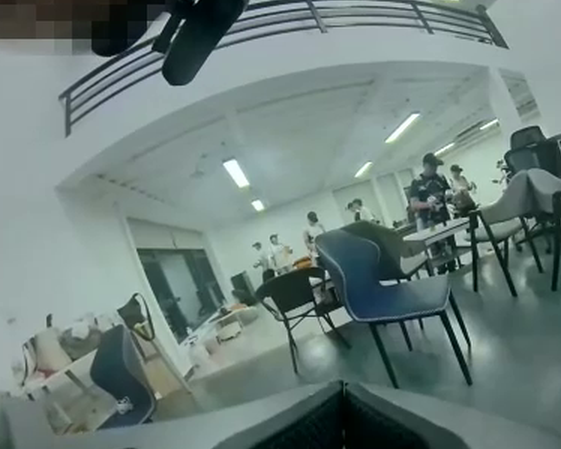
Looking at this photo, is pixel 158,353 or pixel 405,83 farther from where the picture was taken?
Pixel 405,83.
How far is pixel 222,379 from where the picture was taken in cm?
202cm.
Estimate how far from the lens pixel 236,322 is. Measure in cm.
456cm.
